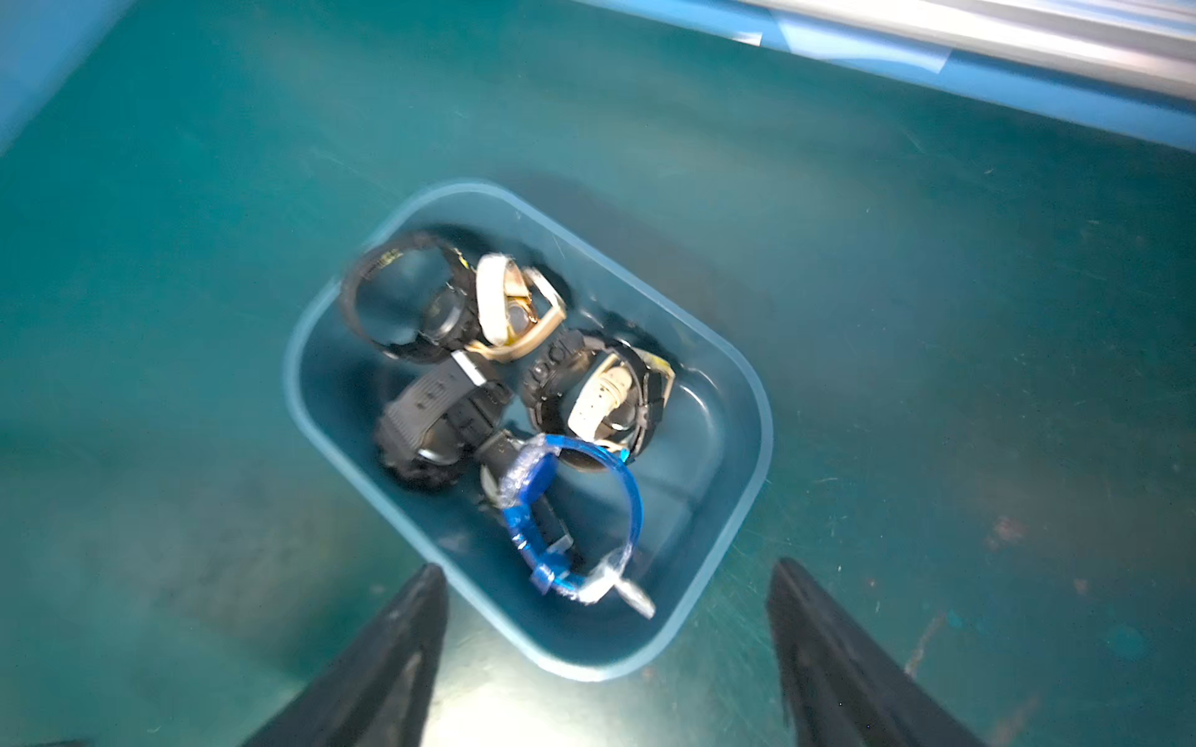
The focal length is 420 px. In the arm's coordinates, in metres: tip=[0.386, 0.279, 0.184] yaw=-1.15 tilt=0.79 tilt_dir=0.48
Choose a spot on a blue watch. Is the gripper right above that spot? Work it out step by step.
Blue watch: pixel (577, 511)
Spot straight below the gripper: (621, 554)
Error right in the image ≈ -0.028 m
Error up in the image ≈ 0.019 m
Image right, in the arm's axes = (cos(yaw), sin(yaw)) = (cos(-1.15), sin(-1.15)) = (0.408, -0.913)
Image up, in the arm's axes = (-sin(yaw), cos(yaw)) = (0.913, 0.408)
Move = error right × image right + error up × image up = -0.028 × (0.408, -0.913) + 0.019 × (0.913, 0.408) = (0.006, 0.033) m
Target = tip + move = (0.386, 0.279) + (0.006, 0.033) = (0.392, 0.312) m
Distance to move = √(0.006² + 0.033²) = 0.034 m
Lined up (within 0.02 m)? 0.034 ≥ 0.02, so no
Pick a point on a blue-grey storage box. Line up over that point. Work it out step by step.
Blue-grey storage box: pixel (759, 414)
Spot straight below the gripper: (621, 554)
Error right in the image ≈ 0.070 m
Error up in the image ≈ 0.063 m
Image right, in the arm's axes = (cos(yaw), sin(yaw)) = (cos(-1.15), sin(-1.15)) = (0.408, -0.913)
Image up, in the arm's axes = (-sin(yaw), cos(yaw)) = (0.913, 0.408)
Move = error right × image right + error up × image up = 0.070 × (0.408, -0.913) + 0.063 × (0.913, 0.408) = (0.086, -0.038) m
Target = tip + move = (0.386, 0.279) + (0.086, -0.038) = (0.472, 0.241) m
Distance to move = √(0.086² + (-0.038)²) = 0.094 m
Lined up to begin with (within 0.02 m)? 0.094 ≥ 0.02, so no
